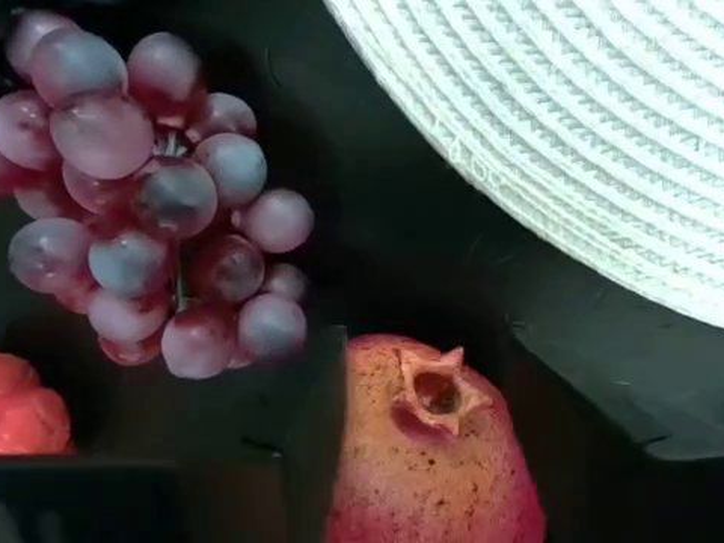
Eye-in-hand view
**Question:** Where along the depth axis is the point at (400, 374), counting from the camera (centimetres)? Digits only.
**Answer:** 10.1

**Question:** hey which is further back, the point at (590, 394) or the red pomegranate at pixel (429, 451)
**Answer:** red pomegranate at pixel (429, 451)

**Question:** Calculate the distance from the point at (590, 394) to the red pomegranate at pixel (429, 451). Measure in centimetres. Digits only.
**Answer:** 3.6

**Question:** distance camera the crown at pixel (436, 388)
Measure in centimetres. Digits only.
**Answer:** 10.1

